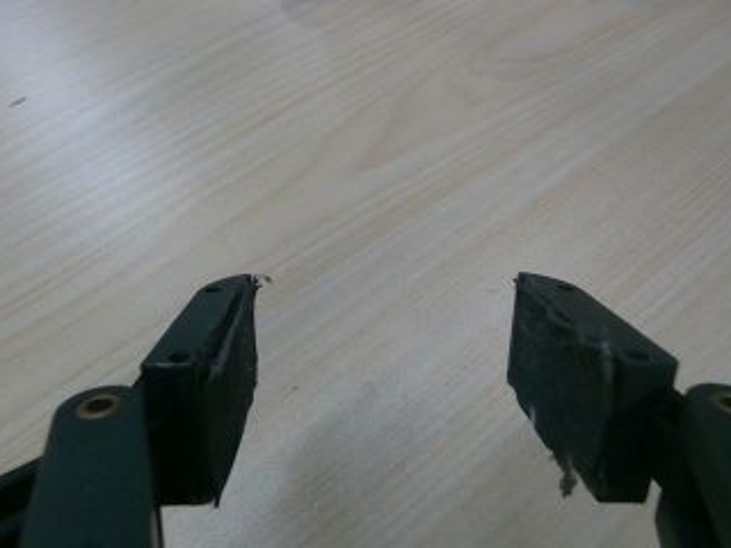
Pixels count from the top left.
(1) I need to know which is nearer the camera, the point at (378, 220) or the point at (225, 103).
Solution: point at (378, 220)
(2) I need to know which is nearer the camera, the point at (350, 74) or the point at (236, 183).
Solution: point at (236, 183)
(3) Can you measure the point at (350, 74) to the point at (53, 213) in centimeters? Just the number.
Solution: 13.9
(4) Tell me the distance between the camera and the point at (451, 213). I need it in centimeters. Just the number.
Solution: 17.5
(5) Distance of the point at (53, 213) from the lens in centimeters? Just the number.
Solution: 18.9
